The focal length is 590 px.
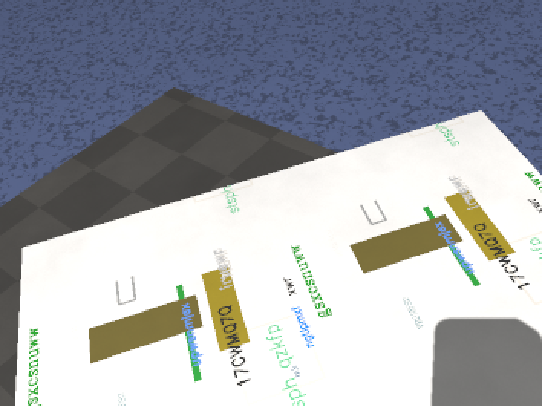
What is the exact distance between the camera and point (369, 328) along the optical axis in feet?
0.900

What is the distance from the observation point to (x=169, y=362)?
0.281m

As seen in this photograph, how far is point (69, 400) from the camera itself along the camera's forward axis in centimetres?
27.6

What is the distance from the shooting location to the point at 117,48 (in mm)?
524

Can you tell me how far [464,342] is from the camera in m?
0.260
